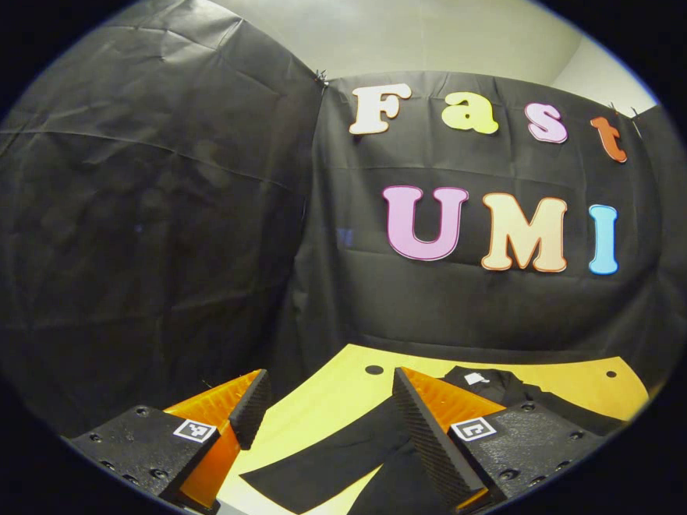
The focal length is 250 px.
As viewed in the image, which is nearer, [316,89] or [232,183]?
[232,183]

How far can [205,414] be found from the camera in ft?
0.231

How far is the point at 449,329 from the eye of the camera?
789 millimetres

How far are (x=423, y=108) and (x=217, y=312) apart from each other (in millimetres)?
1087

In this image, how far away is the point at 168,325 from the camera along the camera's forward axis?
0.403 m

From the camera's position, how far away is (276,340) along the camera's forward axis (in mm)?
809

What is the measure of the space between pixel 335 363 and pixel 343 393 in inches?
5.45

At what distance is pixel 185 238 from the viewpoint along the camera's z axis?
451 mm

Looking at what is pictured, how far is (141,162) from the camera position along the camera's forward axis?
319 mm

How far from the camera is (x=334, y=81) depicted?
93.4 centimetres

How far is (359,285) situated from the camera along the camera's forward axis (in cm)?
91.5

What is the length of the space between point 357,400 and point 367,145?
96.9 cm

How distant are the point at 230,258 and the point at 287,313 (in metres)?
0.375

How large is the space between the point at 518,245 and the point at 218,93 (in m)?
1.045

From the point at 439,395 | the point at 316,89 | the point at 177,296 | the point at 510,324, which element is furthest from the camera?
the point at 316,89

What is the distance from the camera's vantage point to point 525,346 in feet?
2.203

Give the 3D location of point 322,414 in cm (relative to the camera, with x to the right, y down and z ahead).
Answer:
(-3.8, 35.8, 40.2)

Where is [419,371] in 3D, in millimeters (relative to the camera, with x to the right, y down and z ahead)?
(209, 350, 581)

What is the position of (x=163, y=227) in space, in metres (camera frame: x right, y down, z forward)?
(-0.360, -0.066, 0.396)

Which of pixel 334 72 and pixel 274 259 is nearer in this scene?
pixel 274 259

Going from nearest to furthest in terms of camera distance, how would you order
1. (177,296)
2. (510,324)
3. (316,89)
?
1. (177,296)
2. (510,324)
3. (316,89)

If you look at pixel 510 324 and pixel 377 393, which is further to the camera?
pixel 510 324

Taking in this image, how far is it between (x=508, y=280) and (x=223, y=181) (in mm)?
924
